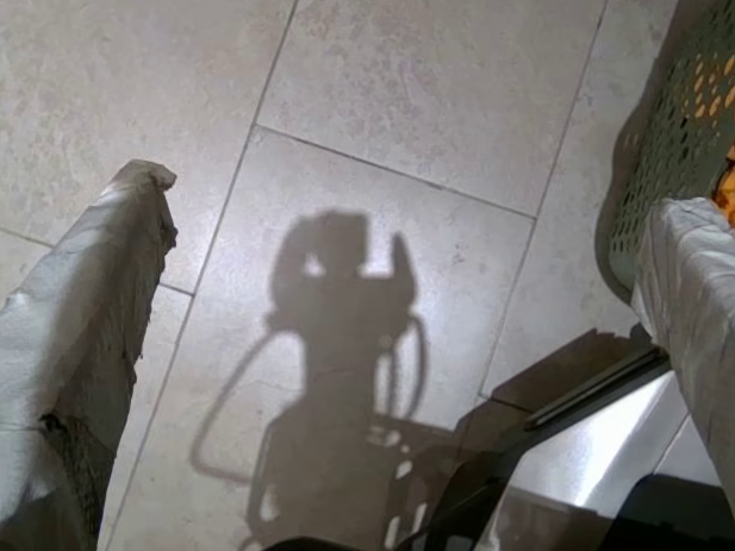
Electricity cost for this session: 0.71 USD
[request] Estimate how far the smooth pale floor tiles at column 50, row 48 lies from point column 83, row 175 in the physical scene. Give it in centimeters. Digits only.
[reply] 15.3
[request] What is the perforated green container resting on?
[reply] It is resting on the tiled floor.
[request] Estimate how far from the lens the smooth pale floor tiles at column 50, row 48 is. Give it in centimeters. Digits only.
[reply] 86.2
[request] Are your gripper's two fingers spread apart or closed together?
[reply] Spread apart
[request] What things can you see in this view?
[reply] Floor tiles, a shadow, a green perforated basket with something orange in it, a shiny metallic object, and two wrapped gripper fingers
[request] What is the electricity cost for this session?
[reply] 0.71 USD
